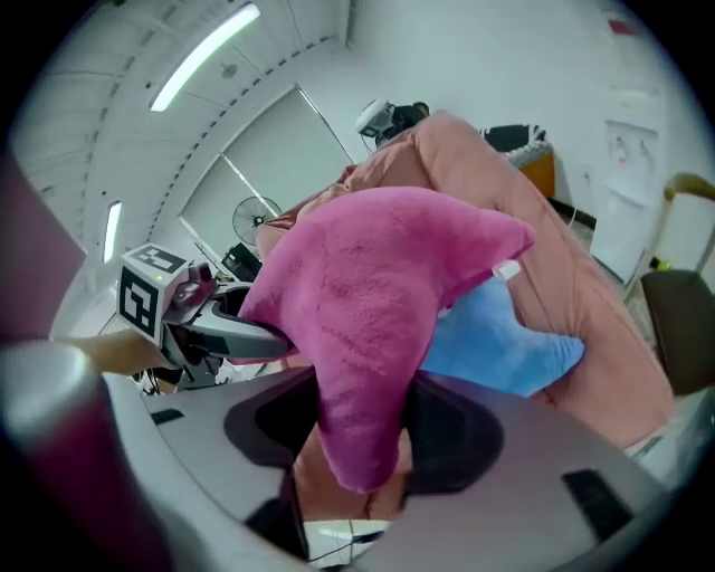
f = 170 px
the spot at (212, 249)/the spot at (306, 143) farther from lens: The spot at (212, 249).
range to the spot at (248, 149): 2.12 metres.
camera-to-spot at (249, 205) distance: 2.29 metres.
camera proximity the spot at (280, 196) vs the spot at (417, 400): The spot at (417, 400).
depth at the spot at (496, 382): 0.18 metres.
